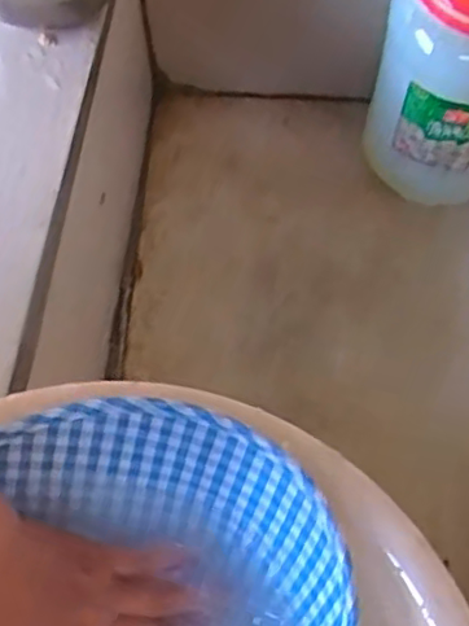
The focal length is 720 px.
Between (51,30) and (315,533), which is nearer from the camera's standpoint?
(315,533)

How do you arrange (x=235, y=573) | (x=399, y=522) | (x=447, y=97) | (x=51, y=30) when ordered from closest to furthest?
(x=399, y=522) → (x=235, y=573) → (x=51, y=30) → (x=447, y=97)

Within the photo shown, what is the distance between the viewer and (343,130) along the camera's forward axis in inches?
37.50

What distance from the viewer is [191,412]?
0.376 meters

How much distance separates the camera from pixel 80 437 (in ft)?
1.272

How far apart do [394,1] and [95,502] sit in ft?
1.969

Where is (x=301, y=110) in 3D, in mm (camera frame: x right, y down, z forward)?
(89, -269, 976)

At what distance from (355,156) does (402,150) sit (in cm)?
12.0

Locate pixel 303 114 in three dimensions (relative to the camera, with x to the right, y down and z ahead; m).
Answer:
(0.092, -0.262, 0.971)

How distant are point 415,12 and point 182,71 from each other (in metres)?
0.402

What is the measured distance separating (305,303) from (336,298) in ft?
0.121

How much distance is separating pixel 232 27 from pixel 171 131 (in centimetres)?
15.1

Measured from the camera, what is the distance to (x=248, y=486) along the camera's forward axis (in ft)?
1.293

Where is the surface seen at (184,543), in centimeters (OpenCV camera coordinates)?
(-3.0, 13.7, 42.5)

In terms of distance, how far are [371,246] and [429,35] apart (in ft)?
0.805

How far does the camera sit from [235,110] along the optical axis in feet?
3.204

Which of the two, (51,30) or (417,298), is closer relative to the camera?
(51,30)

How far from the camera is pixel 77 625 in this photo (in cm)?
37.6

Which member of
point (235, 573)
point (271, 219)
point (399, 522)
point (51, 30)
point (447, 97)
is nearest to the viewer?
point (399, 522)

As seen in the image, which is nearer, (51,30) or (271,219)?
(51,30)

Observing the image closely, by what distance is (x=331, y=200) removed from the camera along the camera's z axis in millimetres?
919

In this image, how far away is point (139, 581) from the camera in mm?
400

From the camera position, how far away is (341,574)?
35.2 cm
